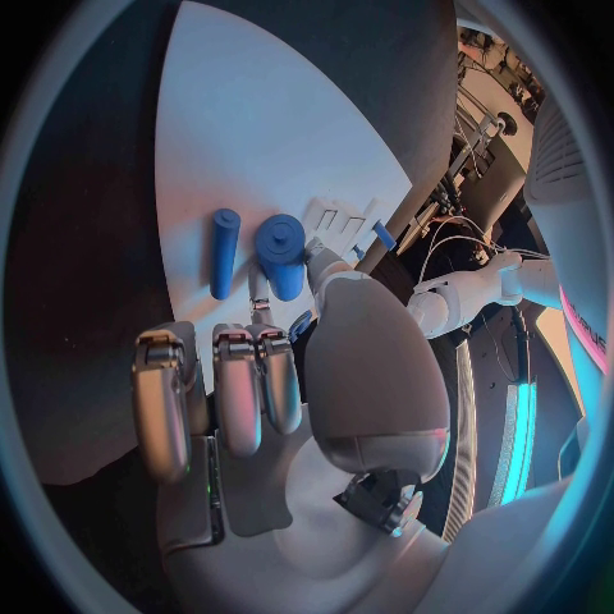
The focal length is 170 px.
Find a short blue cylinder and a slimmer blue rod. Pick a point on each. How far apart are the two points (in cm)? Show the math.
Short blue cylinder: at (282, 250), depth ≈ 11.5 cm
Slimmer blue rod: at (224, 251), depth ≈ 8.3 cm
Gap in the image plane ≈ 2.8 cm
Depth gap = 11.5 - 8.3 = 3.2 cm
Total distance = √(gap in the image plane² + depth gap²) = √(2.8² + 3.2²) = 4.3 cm
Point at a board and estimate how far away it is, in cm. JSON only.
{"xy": [269, 142], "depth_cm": 7.1}
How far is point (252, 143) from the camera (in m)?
0.07
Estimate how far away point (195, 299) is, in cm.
10.9
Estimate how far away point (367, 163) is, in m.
0.14
